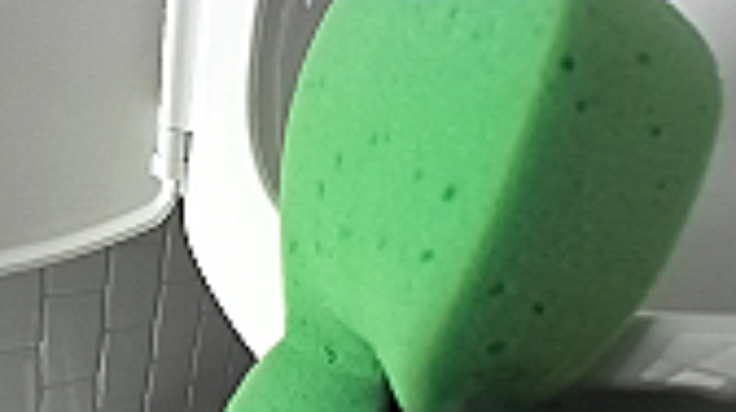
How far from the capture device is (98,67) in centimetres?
27.1

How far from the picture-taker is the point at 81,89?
270 mm

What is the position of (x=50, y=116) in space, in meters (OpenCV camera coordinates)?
(-0.215, -0.065, 0.265)

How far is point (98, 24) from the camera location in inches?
10.45

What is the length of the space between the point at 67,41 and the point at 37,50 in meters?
0.02

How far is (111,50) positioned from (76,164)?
3.40 inches

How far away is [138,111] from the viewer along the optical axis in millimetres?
285

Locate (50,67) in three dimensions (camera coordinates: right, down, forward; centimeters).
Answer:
(-21.0, -9.7, 25.9)

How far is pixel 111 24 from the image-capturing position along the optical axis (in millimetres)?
269

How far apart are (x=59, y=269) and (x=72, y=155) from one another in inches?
14.44

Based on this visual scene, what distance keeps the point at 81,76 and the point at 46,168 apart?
7.0cm

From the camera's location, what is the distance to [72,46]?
0.858 ft

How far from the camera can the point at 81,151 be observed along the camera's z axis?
27.8 centimetres

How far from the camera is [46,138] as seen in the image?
26.7 cm

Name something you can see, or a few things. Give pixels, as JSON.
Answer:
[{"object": "sponge", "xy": [470, 199]}]
